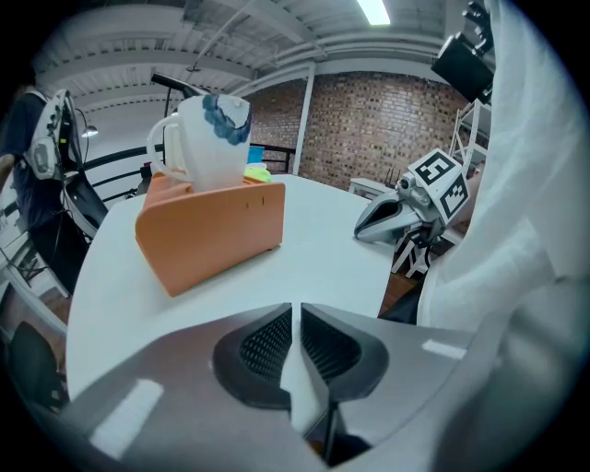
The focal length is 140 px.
**Camera distance of point (258, 281)?**
5.3 inches

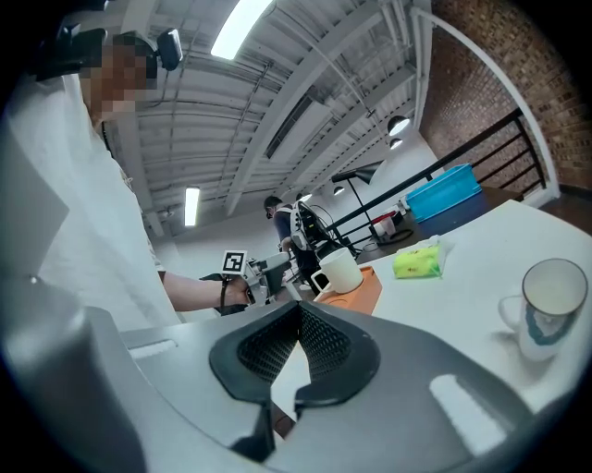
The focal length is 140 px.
**Camera distance of the green packet located at (416, 265)?**
11.5 inches

